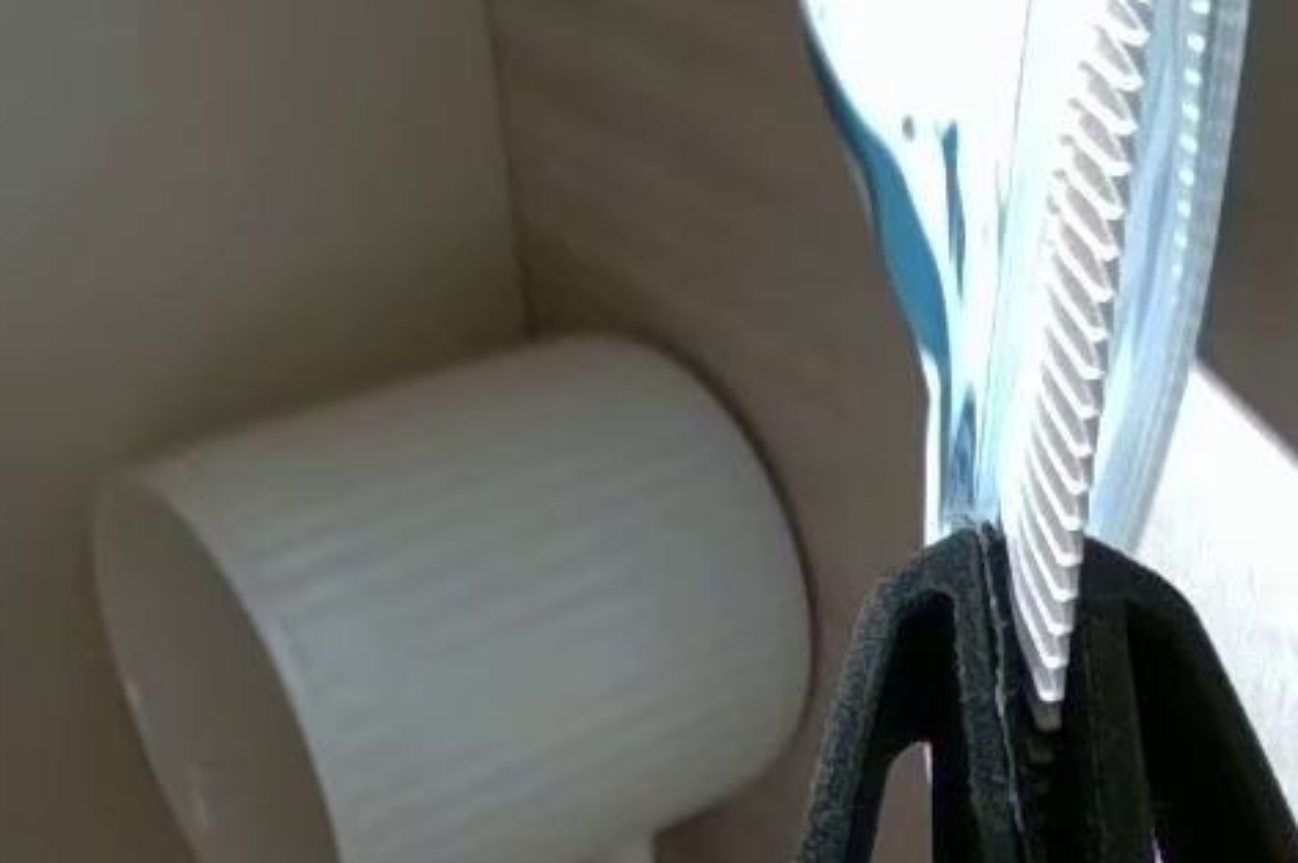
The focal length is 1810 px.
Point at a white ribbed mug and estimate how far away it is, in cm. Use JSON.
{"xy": [477, 655], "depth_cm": 28.0}
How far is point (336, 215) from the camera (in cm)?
32.6
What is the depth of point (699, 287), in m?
0.31
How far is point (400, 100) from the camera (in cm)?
32.6
